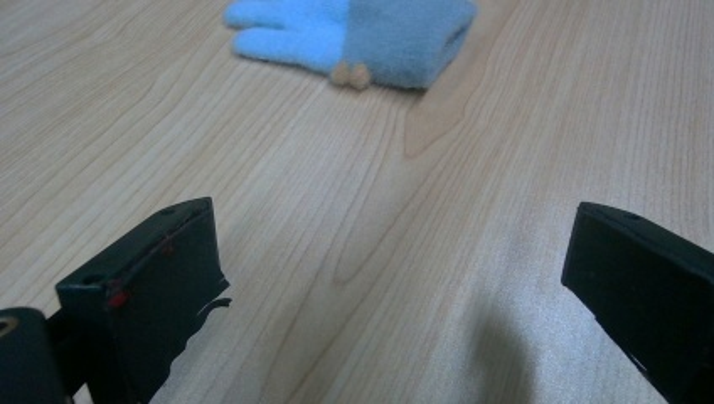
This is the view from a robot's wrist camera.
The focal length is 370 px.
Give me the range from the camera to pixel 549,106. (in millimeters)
Maybe 160 millimeters.
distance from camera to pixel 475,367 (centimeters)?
Roughly 11 centimeters from the viewpoint.
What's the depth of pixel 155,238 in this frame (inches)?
3 inches, roughly.
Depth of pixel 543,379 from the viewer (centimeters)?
10 centimeters or so.
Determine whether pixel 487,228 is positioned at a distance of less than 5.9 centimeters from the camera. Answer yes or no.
no
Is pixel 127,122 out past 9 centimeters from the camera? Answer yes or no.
yes
